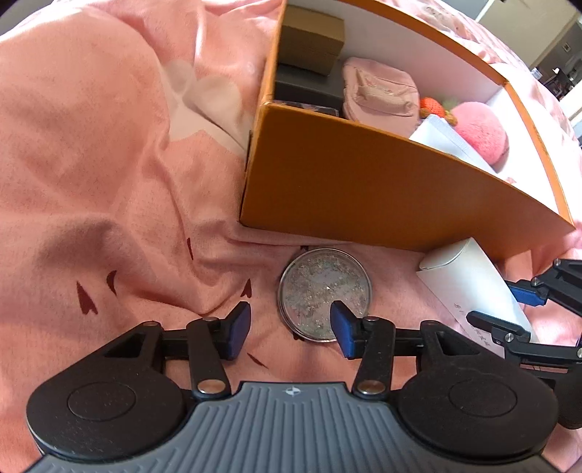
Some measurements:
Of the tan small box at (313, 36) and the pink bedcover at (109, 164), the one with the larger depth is the tan small box.
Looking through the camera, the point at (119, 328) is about 9.8 centimeters away.
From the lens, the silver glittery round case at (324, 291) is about 19.7 centimeters away.
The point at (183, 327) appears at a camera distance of 13.9 centimeters.
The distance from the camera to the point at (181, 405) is 5.2 centimeters.
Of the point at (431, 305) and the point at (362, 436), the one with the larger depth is the point at (431, 305).
